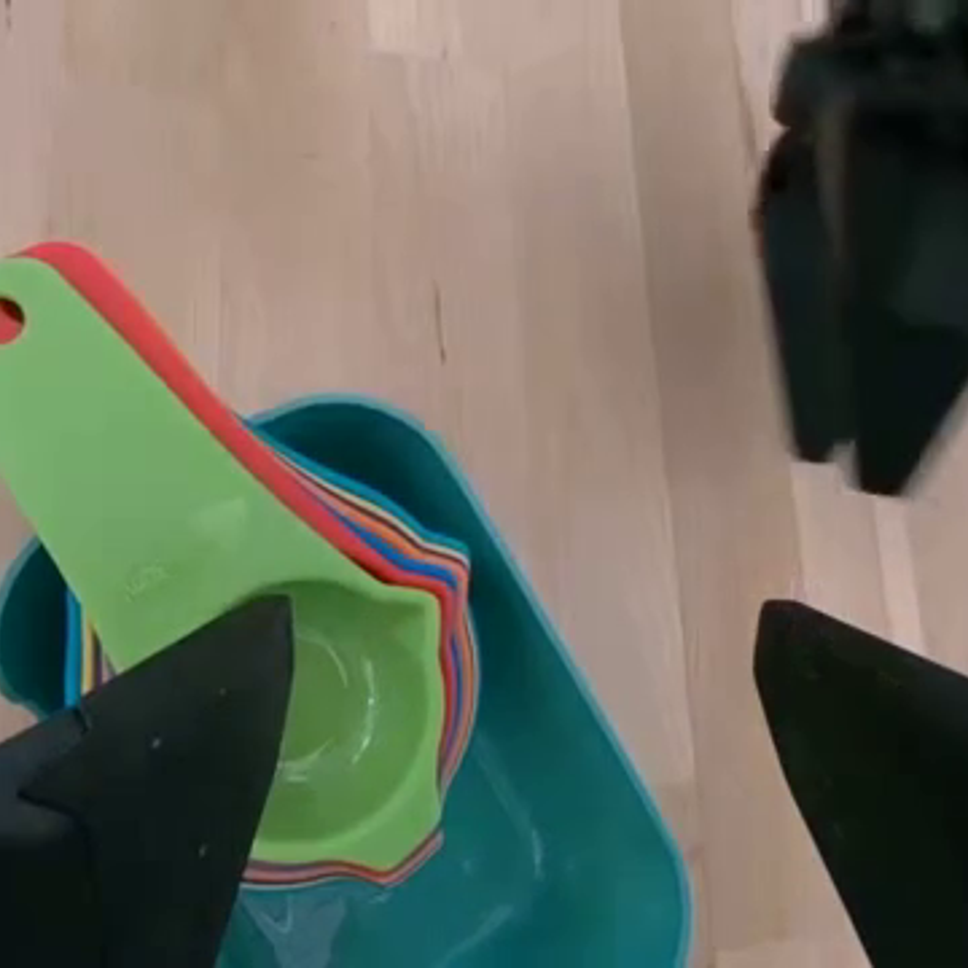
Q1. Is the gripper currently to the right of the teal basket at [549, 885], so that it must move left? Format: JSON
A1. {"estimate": false}

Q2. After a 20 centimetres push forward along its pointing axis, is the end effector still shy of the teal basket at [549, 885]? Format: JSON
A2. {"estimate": false}

